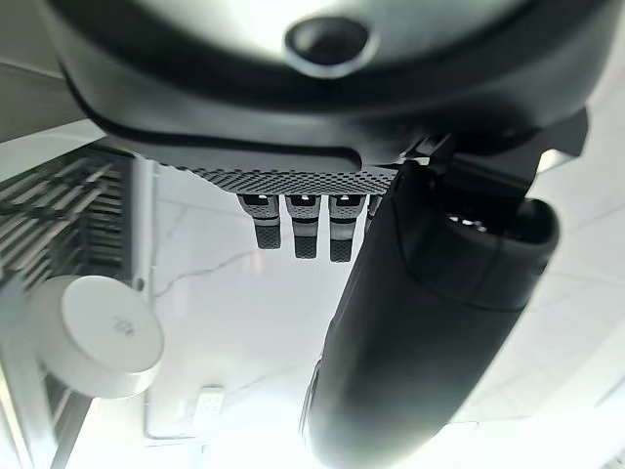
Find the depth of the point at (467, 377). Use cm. 7.4 cm
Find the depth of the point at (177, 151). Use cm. 6.9 cm
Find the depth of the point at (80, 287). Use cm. 37.4 cm
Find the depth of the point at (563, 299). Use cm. 94.9 cm
